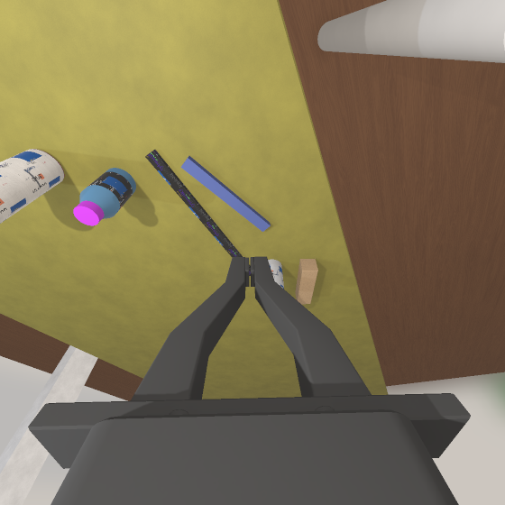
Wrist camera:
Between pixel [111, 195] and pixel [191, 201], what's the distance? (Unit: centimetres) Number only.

11.5

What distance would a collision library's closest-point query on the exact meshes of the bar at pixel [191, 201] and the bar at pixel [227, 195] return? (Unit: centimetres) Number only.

2.0

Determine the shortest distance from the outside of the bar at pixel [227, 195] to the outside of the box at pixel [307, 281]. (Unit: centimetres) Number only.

11.0

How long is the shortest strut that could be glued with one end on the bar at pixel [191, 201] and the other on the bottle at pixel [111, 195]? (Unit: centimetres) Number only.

4.6

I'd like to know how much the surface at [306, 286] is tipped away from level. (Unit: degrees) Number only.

0

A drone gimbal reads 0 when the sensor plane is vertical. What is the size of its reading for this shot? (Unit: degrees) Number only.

48

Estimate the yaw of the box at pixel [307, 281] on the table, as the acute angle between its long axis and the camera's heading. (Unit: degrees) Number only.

3

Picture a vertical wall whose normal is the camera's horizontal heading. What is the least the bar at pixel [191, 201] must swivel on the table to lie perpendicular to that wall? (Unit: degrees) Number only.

31

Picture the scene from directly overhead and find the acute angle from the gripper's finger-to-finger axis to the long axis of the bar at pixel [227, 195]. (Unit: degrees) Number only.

44

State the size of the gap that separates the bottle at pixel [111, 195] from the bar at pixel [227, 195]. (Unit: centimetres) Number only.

8.6

